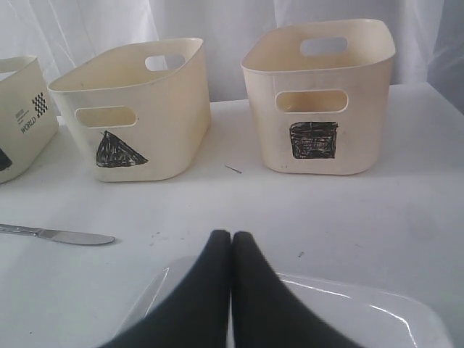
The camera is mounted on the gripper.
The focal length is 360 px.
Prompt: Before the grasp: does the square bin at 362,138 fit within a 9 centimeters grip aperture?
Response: no

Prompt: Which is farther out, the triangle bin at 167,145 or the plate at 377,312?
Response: the triangle bin

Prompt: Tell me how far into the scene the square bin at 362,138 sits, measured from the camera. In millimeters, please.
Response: about 452 millimeters

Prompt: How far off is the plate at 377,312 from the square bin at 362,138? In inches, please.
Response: about 8.5 inches

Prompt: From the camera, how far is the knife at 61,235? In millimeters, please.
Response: about 486 millimeters

